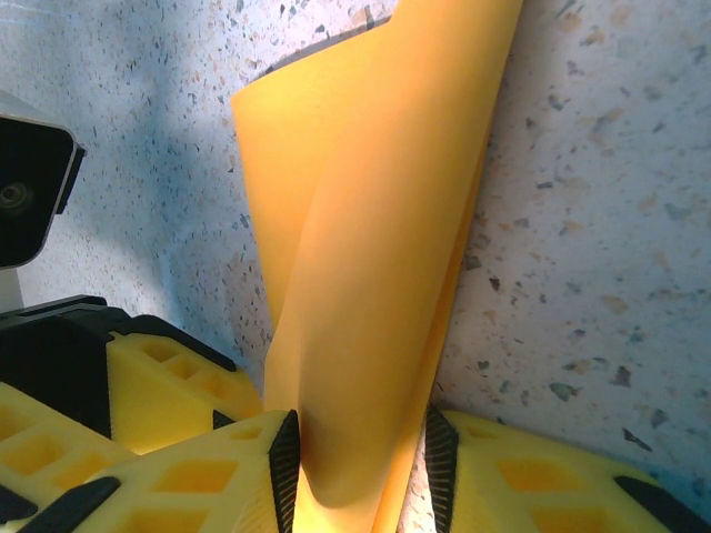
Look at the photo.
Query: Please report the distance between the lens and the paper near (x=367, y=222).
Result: ~8 cm
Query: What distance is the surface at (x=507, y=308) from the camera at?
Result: ~8 cm
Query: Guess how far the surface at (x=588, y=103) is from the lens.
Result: ~6 cm
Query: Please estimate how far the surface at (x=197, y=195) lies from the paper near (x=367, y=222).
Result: ~10 cm
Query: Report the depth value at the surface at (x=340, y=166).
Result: ~8 cm
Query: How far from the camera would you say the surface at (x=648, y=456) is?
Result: ~7 cm
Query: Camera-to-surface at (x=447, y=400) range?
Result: ~9 cm
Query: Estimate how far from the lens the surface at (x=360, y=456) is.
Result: ~9 cm
